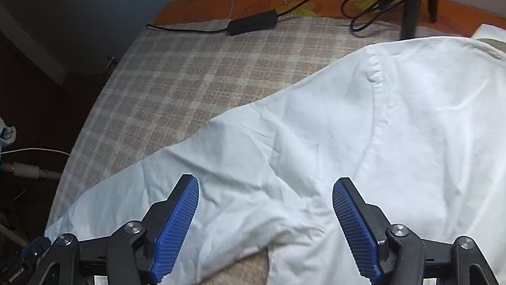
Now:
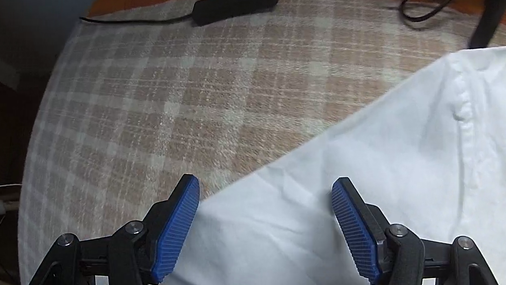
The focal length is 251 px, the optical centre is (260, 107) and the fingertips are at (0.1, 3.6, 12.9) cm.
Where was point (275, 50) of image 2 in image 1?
[271, 49]
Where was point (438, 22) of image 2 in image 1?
[378, 32]
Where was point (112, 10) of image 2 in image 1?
[173, 22]
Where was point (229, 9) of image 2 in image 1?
[249, 26]
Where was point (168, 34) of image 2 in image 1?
[211, 40]
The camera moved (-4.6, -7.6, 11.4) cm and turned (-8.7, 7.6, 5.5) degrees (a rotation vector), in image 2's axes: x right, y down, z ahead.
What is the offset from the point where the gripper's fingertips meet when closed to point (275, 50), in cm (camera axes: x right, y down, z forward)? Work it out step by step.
In image 1: (271, 49)
Lens distortion: small
With the camera's turn undone = (271, 49) rotated by (8.7, -7.6, -5.5) degrees = (230, 7)
Parallax in x = 230 - 275 = -45 px
Pixels from centre = 230 - 260 = -30 px
Depth = (focal length * move right - pixels from centre * move ahead) / parallax = (251 * (-4.6) - (-30) * 11.4) / (-45) = (-1154.6 - (-342)) / (-45) = -812.6 / (-45) = 18.1 cm
Right of the camera = (x - centre x) * depth / focal length = (275 - 260) * 18.1 / 251 = 1.1 cm
Down from the camera = (y - centre y) * depth / focal length = (50 - 107) * 18.1 / 251 = -4.1 cm
From the fingertips = (right, down, depth) - fingertips = (1.1, -4.1, 18.1) - (0.1, 3.6, 12.9) = (1.0, -7.7, 5.2) cm
Would closing now pinch that exact spot? no
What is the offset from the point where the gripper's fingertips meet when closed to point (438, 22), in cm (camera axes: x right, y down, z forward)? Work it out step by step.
In image 1: (378, 32)
Lens distortion: too large to triangulate
Estimated depth: about 15.5 cm
Right of the camera: about 14.2 cm
Down from the camera: about -6.8 cm
From the fingertips = (right, down, depth) - fingertips = (14.2, -6.8, 15.5) - (0.1, 3.6, 12.9) = (14.1, -10.4, 2.6) cm
Would closing now pinch that exact spot? no
